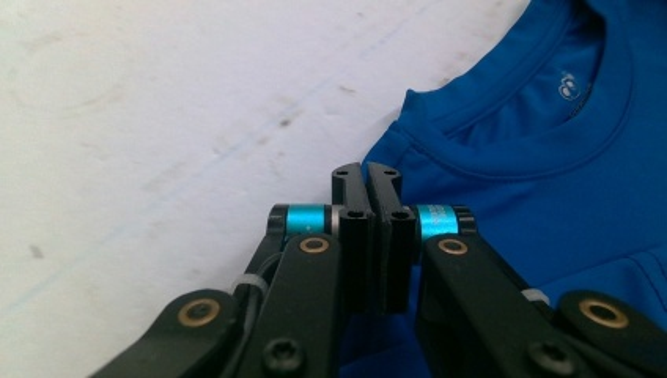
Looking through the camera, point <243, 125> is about 14.0cm away.
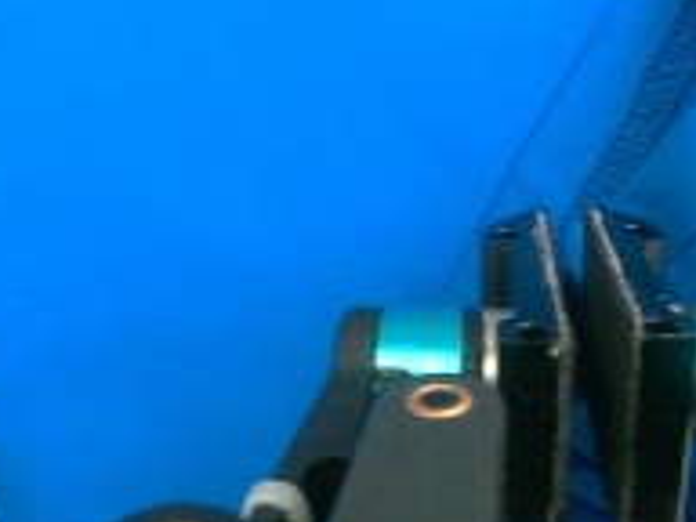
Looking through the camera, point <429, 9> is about 15.8cm away.
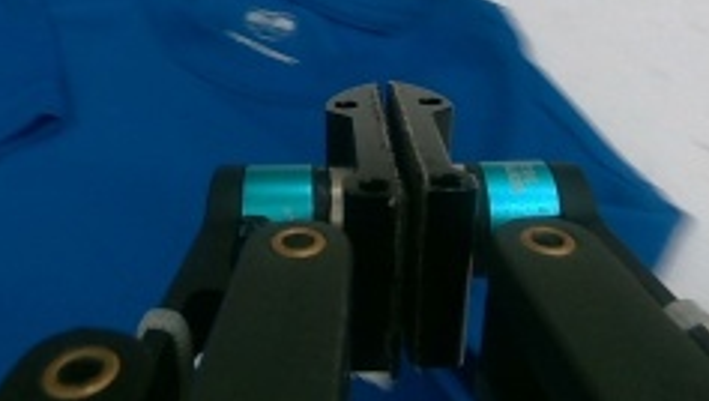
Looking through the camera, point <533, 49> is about 21.1cm away.
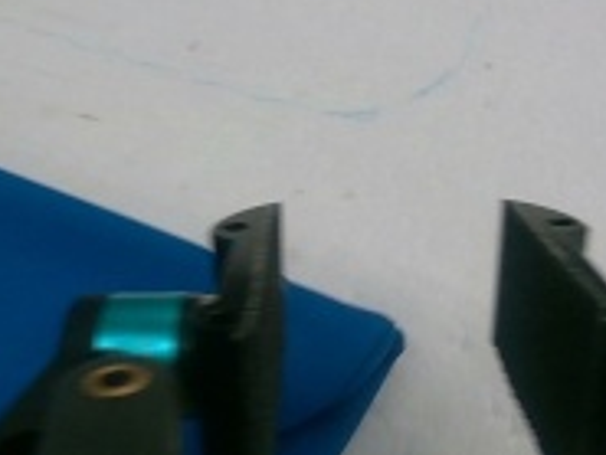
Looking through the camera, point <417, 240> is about 16.6cm away.
